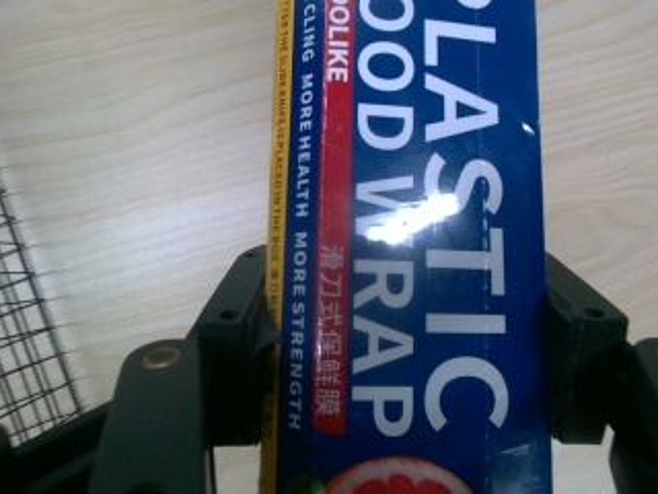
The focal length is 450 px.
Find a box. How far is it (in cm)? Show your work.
Location: (408, 252)
Edge pixels: (268, 245), (541, 245)
Apparent size = 541 - 268 = 273 px
Actual size ≈ 5.0 cm
Distance from the camera = focal length · actual size / apparent size = 450 · 5.0 / 273 = 8.2 cm
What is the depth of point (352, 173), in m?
0.08
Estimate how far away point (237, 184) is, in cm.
21.8
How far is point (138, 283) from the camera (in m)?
0.21
